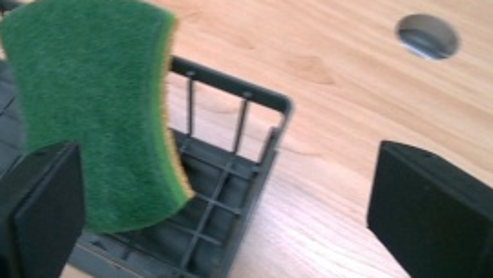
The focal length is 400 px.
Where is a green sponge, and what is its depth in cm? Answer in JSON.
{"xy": [86, 39], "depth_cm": 15.9}
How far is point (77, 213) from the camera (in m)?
0.095
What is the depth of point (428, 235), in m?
0.079
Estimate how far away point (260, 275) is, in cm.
23.2
